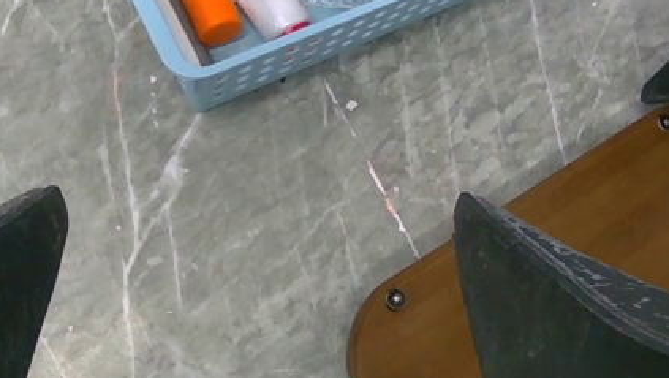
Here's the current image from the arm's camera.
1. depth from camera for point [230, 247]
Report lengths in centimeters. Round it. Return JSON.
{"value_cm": 41}
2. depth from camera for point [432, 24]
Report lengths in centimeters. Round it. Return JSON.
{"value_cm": 47}
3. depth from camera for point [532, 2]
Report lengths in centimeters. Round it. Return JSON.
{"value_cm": 49}
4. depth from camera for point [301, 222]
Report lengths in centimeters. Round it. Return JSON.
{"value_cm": 42}
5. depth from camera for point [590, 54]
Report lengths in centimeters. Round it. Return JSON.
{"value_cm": 49}
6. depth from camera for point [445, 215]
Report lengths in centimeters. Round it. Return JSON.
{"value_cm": 44}
